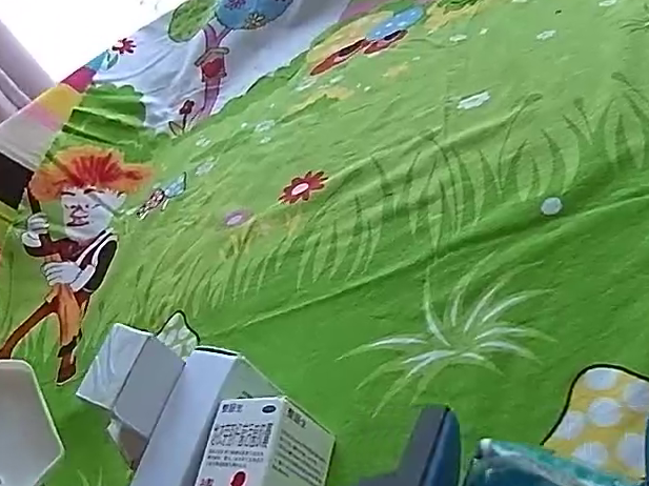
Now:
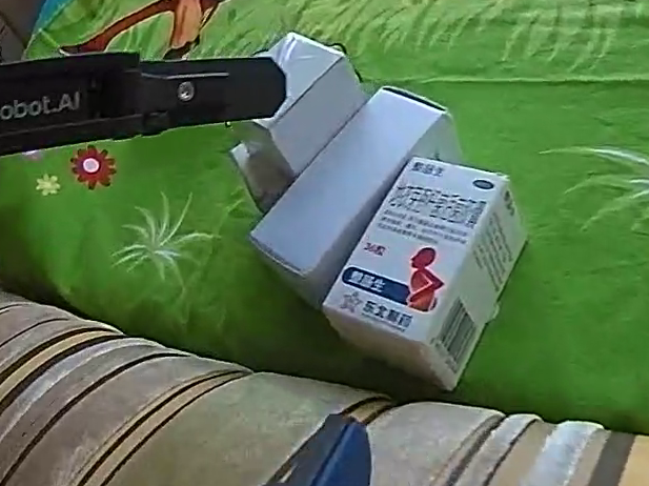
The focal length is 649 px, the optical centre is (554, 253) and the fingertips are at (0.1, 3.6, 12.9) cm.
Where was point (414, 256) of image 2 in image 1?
[232, 480]
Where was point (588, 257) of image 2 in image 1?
[382, 438]
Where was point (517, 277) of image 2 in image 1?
[334, 472]
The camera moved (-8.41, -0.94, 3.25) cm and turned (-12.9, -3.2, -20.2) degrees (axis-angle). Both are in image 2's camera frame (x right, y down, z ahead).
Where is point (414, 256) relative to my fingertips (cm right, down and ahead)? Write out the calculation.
Same point in image 1: (232, 480)
Lens distortion: too large to triangulate
Depth by eye ~ 20.8 cm
Right of the camera = (x - centre x) * depth / focal length = (414 - 554) * 20.8 / 649 = -4.5 cm
Down from the camera = (y - centre y) * depth / focal length = (256 - 253) * 20.8 / 649 = 0.1 cm
Offset = (right, down, depth) - fingertips = (-4.5, 0.1, 20.8) - (0.1, 3.6, 12.9) = (-4.6, -3.5, 7.9) cm
Is that point where the fingertips would close? no
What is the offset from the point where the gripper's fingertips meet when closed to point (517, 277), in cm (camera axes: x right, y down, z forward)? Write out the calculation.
Same point in image 1: (334, 472)
Lens distortion: too large to triangulate
Depth by eye ~ 24.5 cm
Right of the camera = (x - centre x) * depth / focal length = (517 - 554) * 24.5 / 649 = -1.4 cm
Down from the camera = (y - centre y) * depth / focal length = (277 - 253) * 24.5 / 649 = 0.9 cm
Offset = (right, down, depth) - fingertips = (-1.4, 0.9, 24.5) - (0.1, 3.6, 12.9) = (-1.5, -2.7, 11.6) cm
Is that point where the fingertips would close? no
